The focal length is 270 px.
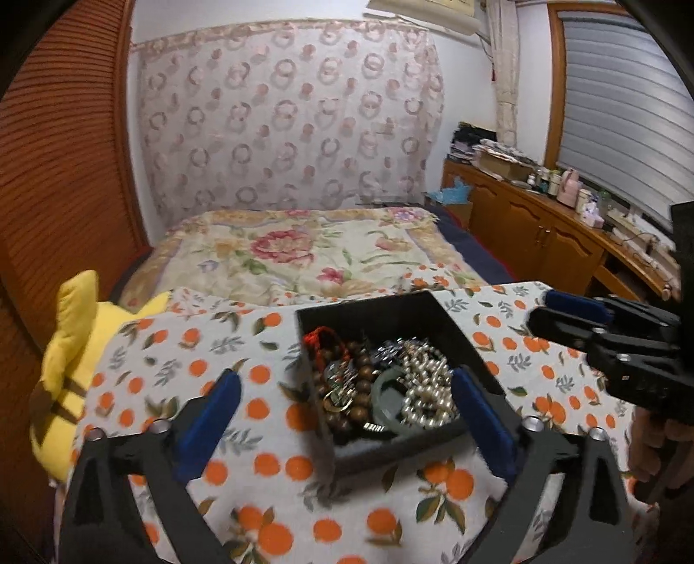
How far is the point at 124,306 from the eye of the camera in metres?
0.609

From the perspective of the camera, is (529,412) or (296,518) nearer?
(296,518)

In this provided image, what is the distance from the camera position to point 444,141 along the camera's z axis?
1.852 m

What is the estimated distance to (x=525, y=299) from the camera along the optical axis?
0.343 meters

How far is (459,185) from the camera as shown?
5.868 feet

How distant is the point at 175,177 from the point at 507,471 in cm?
220.8

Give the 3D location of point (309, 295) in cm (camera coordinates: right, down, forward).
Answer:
(-10.7, -0.2, 75.8)

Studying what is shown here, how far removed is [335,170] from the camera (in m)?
1.861

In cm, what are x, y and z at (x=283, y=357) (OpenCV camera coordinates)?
(-6.1, 6.0, 24.8)

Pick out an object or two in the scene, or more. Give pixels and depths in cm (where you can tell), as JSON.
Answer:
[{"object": "black open box", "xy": [438, 319], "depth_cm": 23.6}, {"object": "pearl string", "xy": [423, 382]}, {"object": "orange-print cloth", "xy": [217, 347], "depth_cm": 25.0}, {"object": "floral quilt", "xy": [295, 251], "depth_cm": 99.0}, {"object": "green bangle", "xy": [388, 401]}, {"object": "red cord bracelet", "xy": [323, 342]}]

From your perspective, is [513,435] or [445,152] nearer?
[513,435]

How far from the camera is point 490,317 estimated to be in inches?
12.08

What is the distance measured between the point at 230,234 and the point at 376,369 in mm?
1051

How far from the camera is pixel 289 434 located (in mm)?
187

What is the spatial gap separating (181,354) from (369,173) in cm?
199.3

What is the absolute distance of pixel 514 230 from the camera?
4.509ft

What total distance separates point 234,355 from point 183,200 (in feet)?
6.535

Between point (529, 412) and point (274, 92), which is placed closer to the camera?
point (529, 412)
